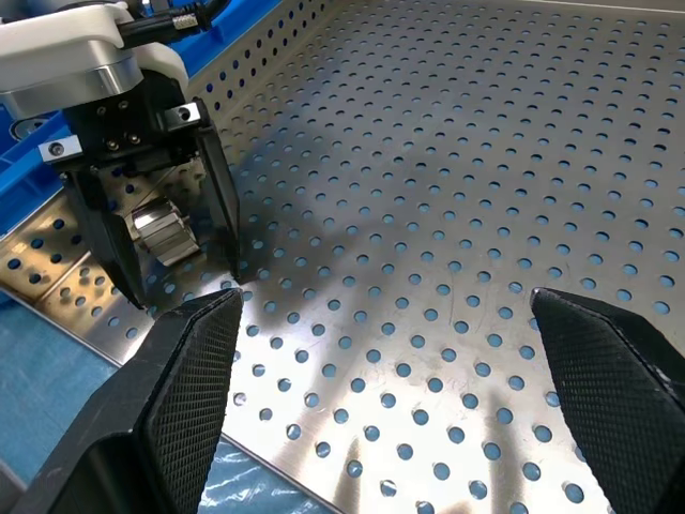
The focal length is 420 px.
Taking the spot at pixel 277,441 as the reference, the spot at pixel 294,184 is farther away by 87mm.
The roller seen at 164,227 sits 222mm from the camera.
The camera is separated from the spot at pixel 667,82 by 267mm.
Measured from the camera, the spot at pixel 232,275 is 228mm away.
Of the two, the spot at pixel 409,470 and the spot at pixel 178,408, the one nearest the camera is the spot at pixel 178,408.
Straight-line distance, the spot at pixel 667,82 to the roller seen at 164,227: 321mm.
In this image, the depth of the spot at pixel 573,356 is roughly 85mm.
